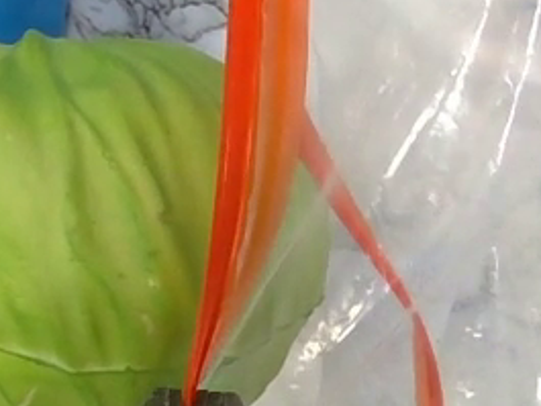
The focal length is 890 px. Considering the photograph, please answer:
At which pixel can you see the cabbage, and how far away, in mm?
(60, 254), 140 mm

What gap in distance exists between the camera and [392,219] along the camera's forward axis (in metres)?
0.317

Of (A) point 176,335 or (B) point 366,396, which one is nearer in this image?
(A) point 176,335

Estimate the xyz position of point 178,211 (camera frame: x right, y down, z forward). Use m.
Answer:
(-0.015, 0.002, 0.146)

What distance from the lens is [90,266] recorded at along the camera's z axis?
0.461 ft

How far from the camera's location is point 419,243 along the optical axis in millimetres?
314

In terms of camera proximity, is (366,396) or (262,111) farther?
(366,396)

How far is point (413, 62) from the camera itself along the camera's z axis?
0.320 m

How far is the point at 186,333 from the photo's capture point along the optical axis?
0.146 m

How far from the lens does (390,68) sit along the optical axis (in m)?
0.322

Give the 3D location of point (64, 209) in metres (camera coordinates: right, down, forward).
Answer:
(-0.033, 0.001, 0.141)

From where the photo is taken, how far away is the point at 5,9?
1.007 feet

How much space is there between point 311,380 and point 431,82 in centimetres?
11.4

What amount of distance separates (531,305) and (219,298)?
18.7 centimetres

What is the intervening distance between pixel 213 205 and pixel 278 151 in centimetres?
1.4

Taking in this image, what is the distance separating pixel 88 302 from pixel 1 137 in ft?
0.100

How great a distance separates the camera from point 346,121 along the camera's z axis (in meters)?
0.326
